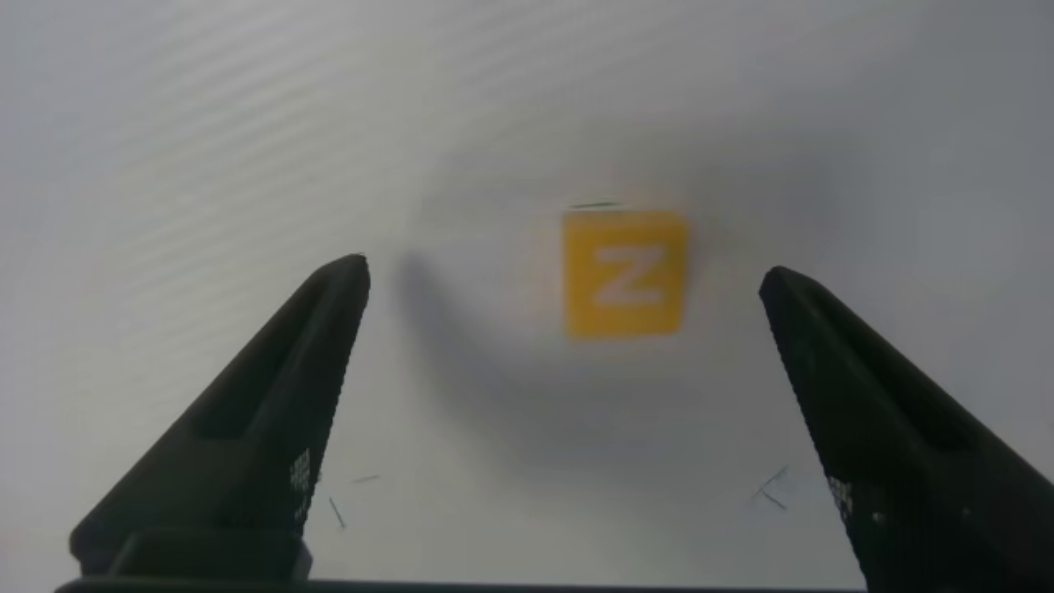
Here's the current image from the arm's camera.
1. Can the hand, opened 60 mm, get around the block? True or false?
true
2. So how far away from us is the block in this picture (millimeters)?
around 129 mm
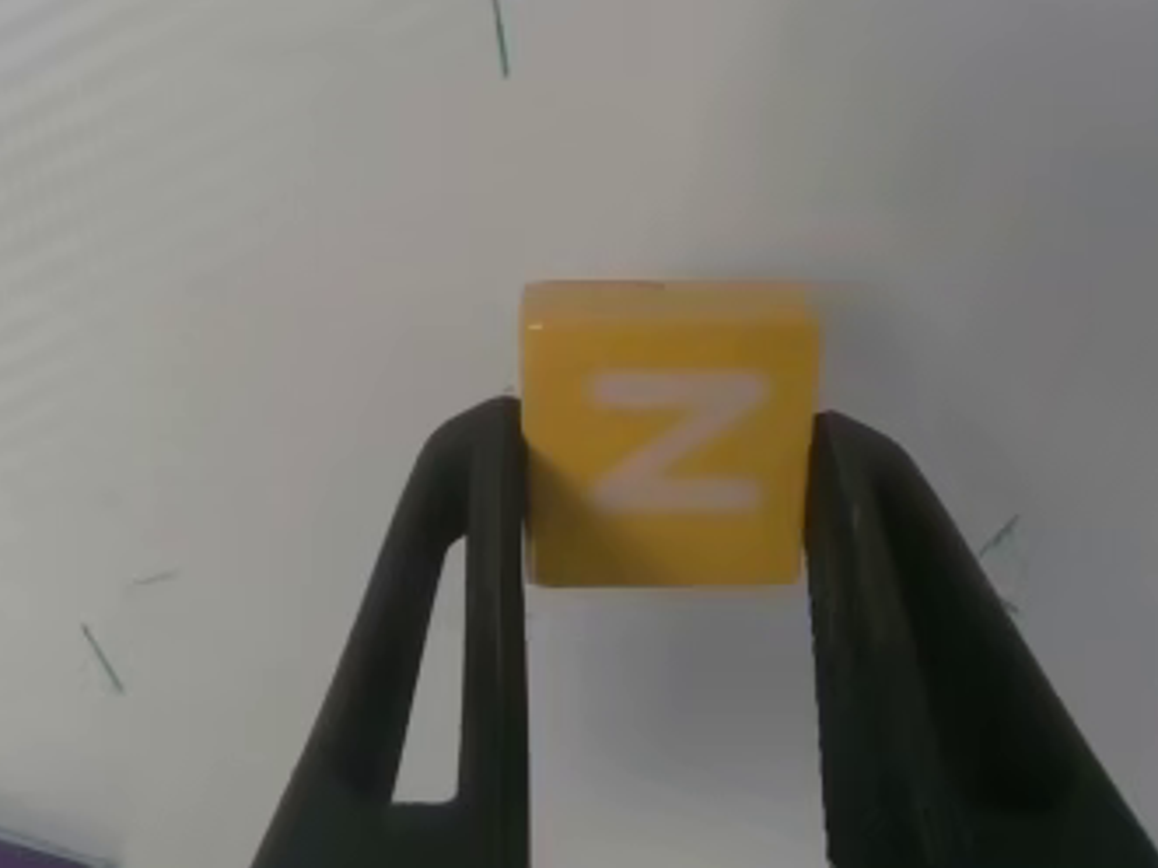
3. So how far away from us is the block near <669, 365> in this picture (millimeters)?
around 117 mm
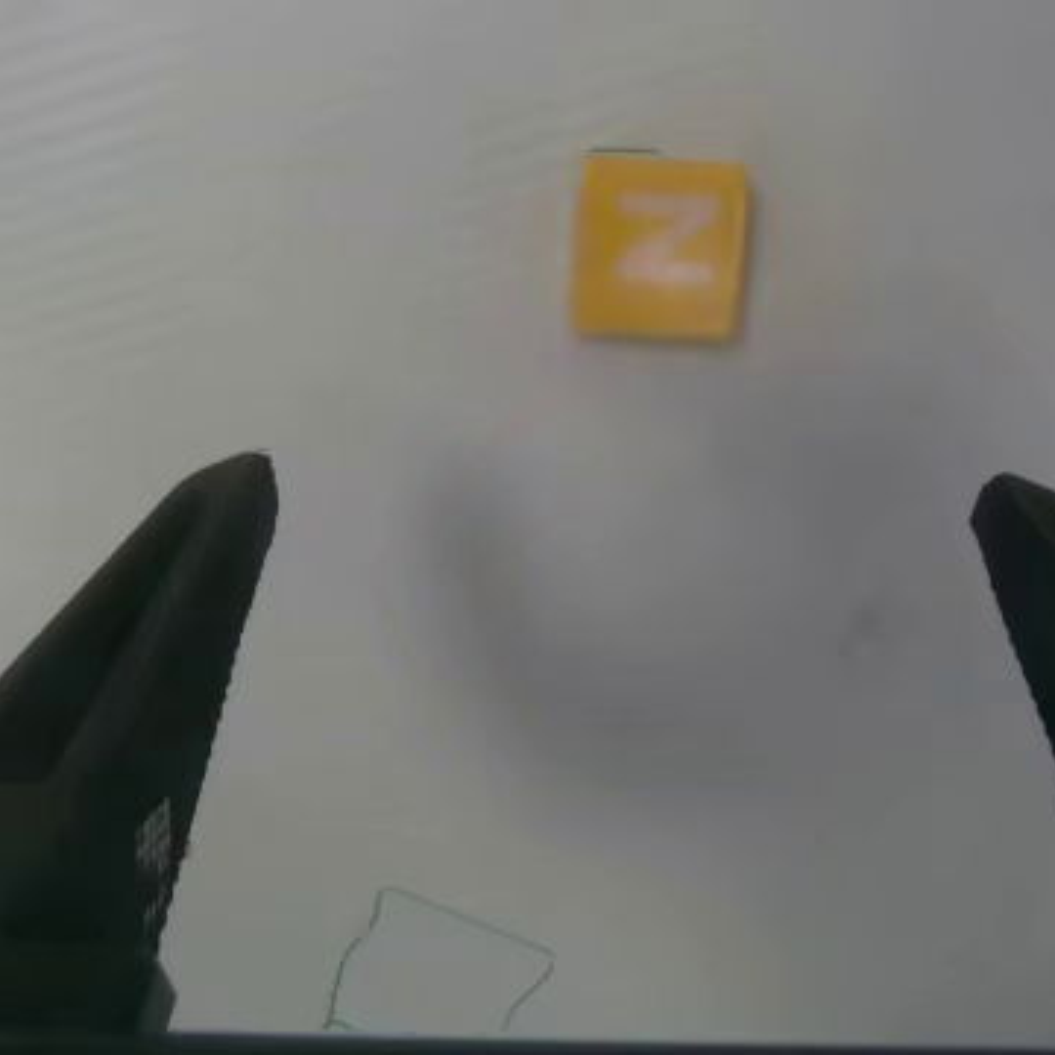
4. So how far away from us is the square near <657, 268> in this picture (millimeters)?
around 168 mm
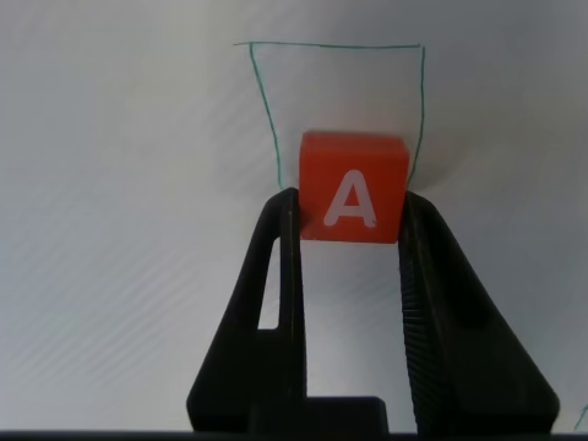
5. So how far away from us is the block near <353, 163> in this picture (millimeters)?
around 106 mm
